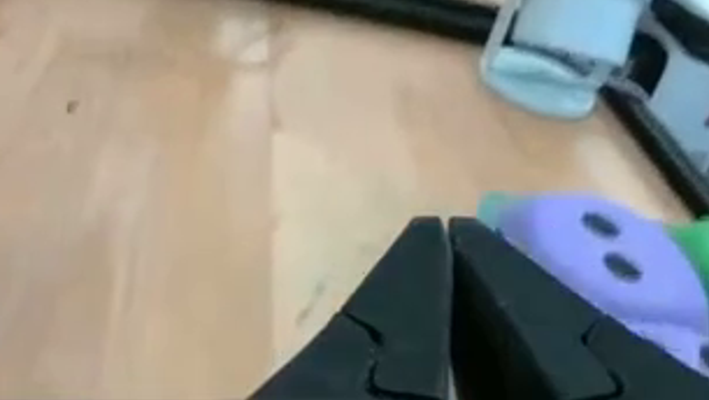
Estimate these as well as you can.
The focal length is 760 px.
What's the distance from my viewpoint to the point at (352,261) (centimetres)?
39.1

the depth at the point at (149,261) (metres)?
0.354

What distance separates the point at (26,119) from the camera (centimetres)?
41.5

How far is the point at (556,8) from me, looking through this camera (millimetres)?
558

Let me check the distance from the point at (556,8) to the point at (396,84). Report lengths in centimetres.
13.5

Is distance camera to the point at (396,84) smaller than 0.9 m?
Yes

